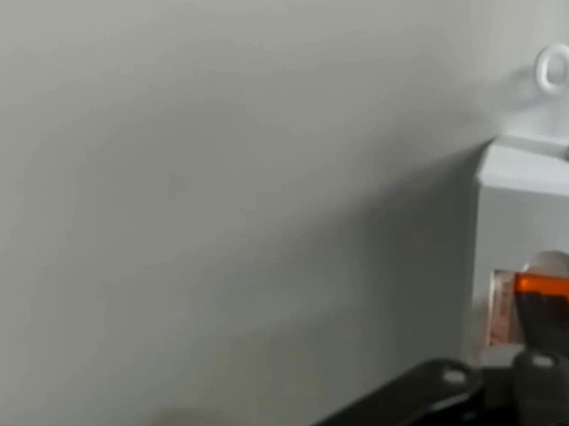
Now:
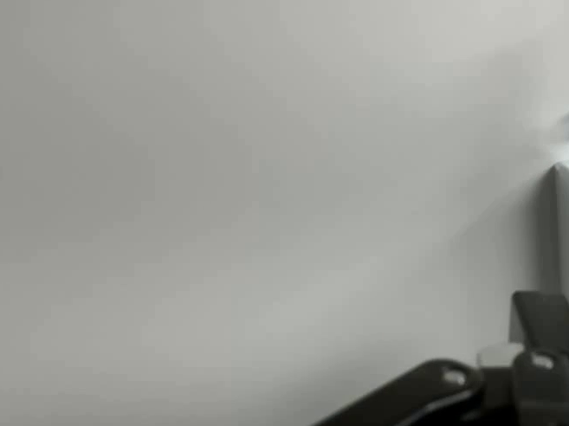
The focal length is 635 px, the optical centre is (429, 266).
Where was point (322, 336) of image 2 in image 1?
[193, 296]
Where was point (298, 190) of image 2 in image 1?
[156, 118]
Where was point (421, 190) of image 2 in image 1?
[307, 145]
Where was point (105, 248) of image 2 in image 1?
out of view
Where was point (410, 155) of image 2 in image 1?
[292, 96]
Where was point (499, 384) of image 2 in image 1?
on the gripper
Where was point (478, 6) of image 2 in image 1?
out of view
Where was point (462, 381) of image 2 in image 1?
on the gripper
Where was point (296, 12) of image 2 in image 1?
out of view
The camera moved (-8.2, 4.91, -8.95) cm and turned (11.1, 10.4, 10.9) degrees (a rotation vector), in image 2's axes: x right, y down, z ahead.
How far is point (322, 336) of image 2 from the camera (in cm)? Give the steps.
Match in image 1: (193, 296)
Lens distortion: small
Corrected for the turn = (193, 296) rotated by (-11.1, -10.4, -10.9) degrees = (63, 493)
Disparity in x = 63 − 322 = -259 px
Pixels from centre = 63 − 429 = -366 px
Depth = (focal length × move right − pixels from centre × move ahead) ÷ disparity = (635 × (-8.2) − (-366) × (-8.95)) ÷ (-259) = (-5207 − 3275.7) ÷ (-259) = -8482.7 ÷ (-259) = 32.8 cm
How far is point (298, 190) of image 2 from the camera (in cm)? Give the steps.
Match in image 1: (156, 118)
Lens distortion: small
Corrected for the turn = (156, 118) rotated by (-11.1, -10.4, -10.9) degrees = (0, 304)
Disparity in x = 0 − 298 = -298 px
Pixels from centre = 0 − 429 = -429 px
Depth = (focal length × move right − pixels from centre × move ahead) ÷ disparity = (635 × (-8.2) − (-429) × (-8.95)) ÷ (-298) = (-5207 − 3839.55) ÷ (-298) = -9046.55 ÷ (-298) = 30.4 cm
